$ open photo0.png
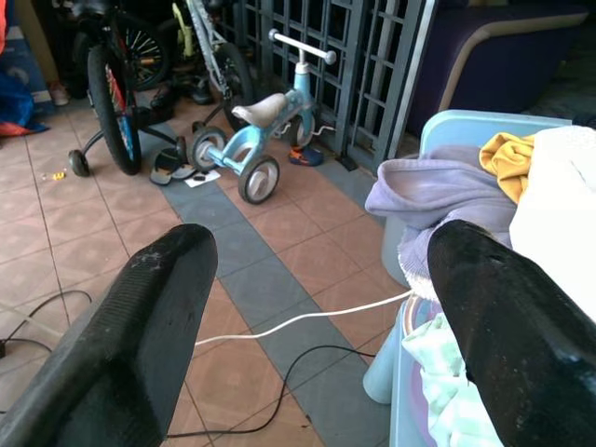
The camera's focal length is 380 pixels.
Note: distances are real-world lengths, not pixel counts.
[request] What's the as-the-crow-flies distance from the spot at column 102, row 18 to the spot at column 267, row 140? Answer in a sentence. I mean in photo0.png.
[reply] Measured in 3D, the distance from the spot at column 102, row 18 to the spot at column 267, row 140 is 702 millimetres.
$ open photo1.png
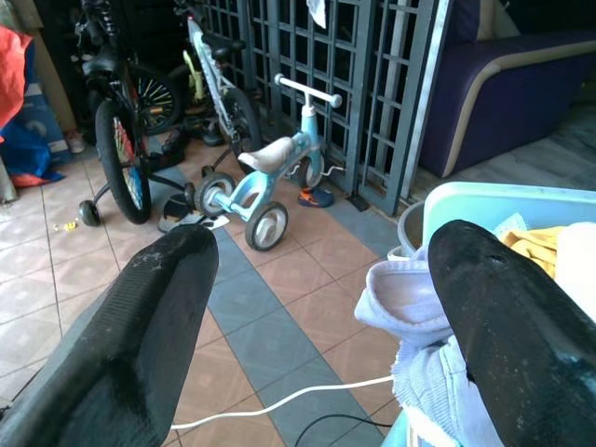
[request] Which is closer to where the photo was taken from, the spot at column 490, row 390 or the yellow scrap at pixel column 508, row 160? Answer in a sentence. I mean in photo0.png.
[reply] Between the spot at column 490, row 390 and the yellow scrap at pixel column 508, row 160, the one more in the foreground is the spot at column 490, row 390.
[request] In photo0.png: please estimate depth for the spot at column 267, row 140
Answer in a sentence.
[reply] From the lens, the spot at column 267, row 140 is about 1398 millimetres away.
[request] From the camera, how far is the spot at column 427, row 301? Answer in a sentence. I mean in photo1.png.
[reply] The camera sees the spot at column 427, row 301 at a depth of 302 millimetres.
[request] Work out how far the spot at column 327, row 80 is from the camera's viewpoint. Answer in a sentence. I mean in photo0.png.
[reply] By my estimate, the spot at column 327, row 80 is 1517 millimetres from the camera.
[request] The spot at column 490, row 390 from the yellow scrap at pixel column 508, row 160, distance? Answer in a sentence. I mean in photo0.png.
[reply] The estimated distance from the yellow scrap at pixel column 508, row 160 to the spot at column 490, row 390 is 319 millimetres.
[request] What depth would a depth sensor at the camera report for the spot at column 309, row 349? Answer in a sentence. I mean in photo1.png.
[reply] The estimated depth of the spot at column 309, row 349 from the camera is 1023 millimetres.
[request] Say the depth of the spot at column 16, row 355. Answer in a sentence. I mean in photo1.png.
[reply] From the lens, the spot at column 16, row 355 is about 1027 millimetres away.
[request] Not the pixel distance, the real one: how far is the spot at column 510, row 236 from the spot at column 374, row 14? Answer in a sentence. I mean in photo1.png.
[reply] The 3D distance between the spot at column 510, row 236 and the spot at column 374, row 14 comes to 1082 millimetres.
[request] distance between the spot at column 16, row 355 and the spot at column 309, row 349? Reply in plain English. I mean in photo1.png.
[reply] Straight-line distance, the spot at column 16, row 355 to the spot at column 309, row 349: 795 millimetres.
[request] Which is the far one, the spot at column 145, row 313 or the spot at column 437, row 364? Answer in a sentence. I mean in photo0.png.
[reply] Comparing how far the spot at column 145, row 313 and the spot at column 437, row 364 are from the camera, the farther is the spot at column 437, row 364.
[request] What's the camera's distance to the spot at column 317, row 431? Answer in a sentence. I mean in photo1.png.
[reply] The distance from the camera to the spot at column 317, row 431 is 868 millimetres.
